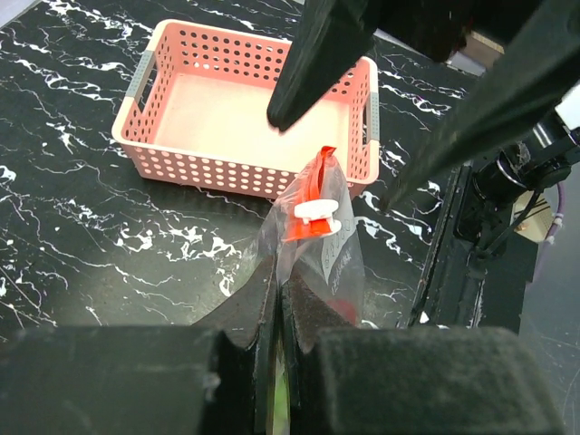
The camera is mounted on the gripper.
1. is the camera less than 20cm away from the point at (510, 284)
no
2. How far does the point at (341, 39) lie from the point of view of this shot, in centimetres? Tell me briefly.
The point at (341, 39) is at a depth of 14.6cm.
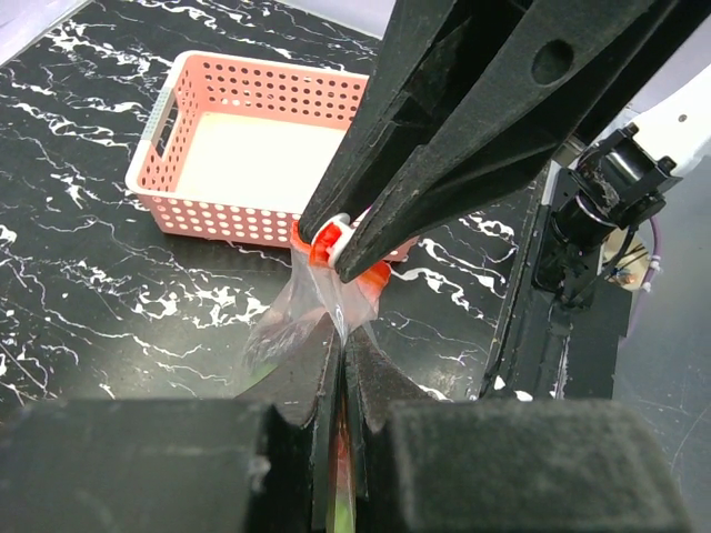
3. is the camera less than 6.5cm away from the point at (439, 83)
no
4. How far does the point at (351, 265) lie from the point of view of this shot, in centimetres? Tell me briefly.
The point at (351, 265) is at a depth of 13.0cm.
